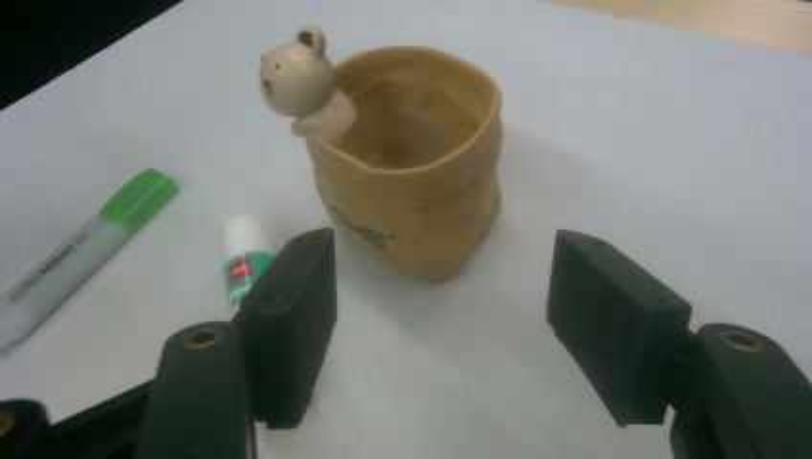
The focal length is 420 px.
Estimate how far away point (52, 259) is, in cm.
22.8
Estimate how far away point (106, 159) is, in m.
0.30
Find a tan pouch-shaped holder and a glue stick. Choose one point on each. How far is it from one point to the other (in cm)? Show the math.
Tan pouch-shaped holder: at (406, 186), depth ~ 14.0 cm
Glue stick: at (246, 243), depth ~ 19.8 cm
Offset across the image ~ 7.9 cm
Depth offset = 19.8 - 14.0 = 5.8 cm
Straight-line distance = sqrt(offset across the image**2 + depth offset**2) = sqrt(7.9**2 + 5.8**2) = 9.8 cm
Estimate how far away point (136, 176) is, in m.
0.26
